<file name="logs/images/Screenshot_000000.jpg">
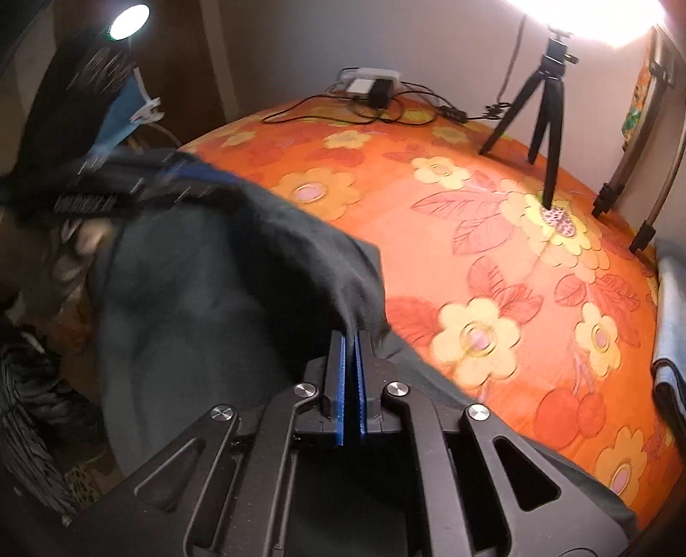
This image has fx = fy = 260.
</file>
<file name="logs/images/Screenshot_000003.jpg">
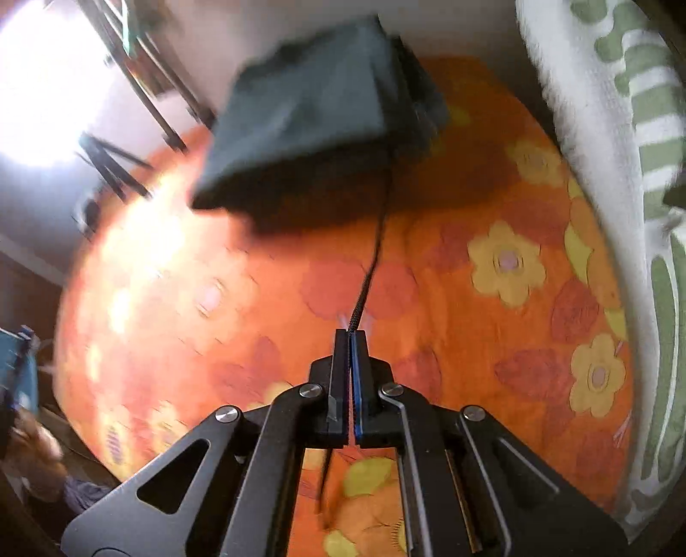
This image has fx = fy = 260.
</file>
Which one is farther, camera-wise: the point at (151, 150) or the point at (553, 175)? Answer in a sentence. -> Looking at the point at (151, 150) and the point at (553, 175), the one further back is the point at (151, 150).
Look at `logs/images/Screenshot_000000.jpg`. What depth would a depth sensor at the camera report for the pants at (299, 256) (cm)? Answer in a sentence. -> By my estimate, the pants at (299, 256) are 14.1 centimetres from the camera.
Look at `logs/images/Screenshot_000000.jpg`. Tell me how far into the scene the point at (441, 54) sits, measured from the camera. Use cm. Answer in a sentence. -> The distance from the camera to the point at (441, 54) is 31.6 centimetres.
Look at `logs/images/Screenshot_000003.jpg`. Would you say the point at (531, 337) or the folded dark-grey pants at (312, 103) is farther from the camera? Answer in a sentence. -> Comparing how far the point at (531, 337) and the folded dark-grey pants at (312, 103) are from the camera, the farther is the folded dark-grey pants at (312, 103).
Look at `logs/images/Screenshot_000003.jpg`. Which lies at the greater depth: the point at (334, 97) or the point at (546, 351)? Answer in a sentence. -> Comparing the point at (546, 351) and the point at (334, 97), the more distant object is the point at (334, 97).
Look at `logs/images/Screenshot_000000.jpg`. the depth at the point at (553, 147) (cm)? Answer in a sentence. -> The scene depth at the point at (553, 147) is 20.2 centimetres.
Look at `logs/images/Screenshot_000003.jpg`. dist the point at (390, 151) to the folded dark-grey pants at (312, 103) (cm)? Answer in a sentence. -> Going straight from the point at (390, 151) to the folded dark-grey pants at (312, 103) covers 8.4 centimetres.
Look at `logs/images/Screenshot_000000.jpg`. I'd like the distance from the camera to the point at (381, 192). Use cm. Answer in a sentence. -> From where the picture was taken, the point at (381, 192) is about 26.0 centimetres away.
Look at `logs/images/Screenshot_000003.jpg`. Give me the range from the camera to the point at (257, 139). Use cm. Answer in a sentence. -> Relative to the camera, the point at (257, 139) sits at a depth of 20.6 centimetres.
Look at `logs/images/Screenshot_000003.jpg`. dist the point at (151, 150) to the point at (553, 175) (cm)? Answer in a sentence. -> A string stretched from the point at (151, 150) to the point at (553, 175) would measure 72.8 centimetres.
